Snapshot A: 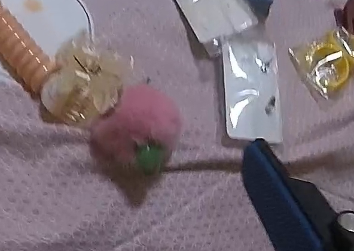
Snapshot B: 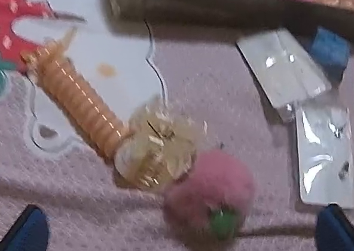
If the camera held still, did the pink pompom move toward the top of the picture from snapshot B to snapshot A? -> yes
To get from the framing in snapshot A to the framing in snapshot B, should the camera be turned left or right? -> left
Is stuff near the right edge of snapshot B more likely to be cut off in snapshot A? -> no
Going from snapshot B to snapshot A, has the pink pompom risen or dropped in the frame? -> risen
